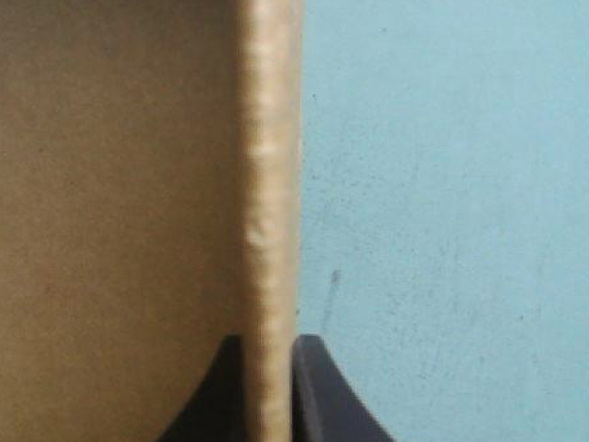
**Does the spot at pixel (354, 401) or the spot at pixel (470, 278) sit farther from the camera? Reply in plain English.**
Between the spot at pixel (354, 401) and the spot at pixel (470, 278), the object deeper in the scene is the spot at pixel (470, 278).

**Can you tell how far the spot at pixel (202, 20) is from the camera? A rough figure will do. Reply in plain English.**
From the lens, the spot at pixel (202, 20) is about 16 cm away.

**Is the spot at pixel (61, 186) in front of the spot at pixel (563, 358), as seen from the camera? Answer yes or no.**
yes

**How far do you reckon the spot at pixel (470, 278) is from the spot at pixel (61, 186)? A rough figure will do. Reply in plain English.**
The distance of the spot at pixel (470, 278) from the spot at pixel (61, 186) is about 35 cm.

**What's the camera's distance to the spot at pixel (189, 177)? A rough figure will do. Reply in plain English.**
The depth of the spot at pixel (189, 177) is 17 cm.

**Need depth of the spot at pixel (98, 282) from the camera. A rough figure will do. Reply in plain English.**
The range from the camera to the spot at pixel (98, 282) is 17 cm.

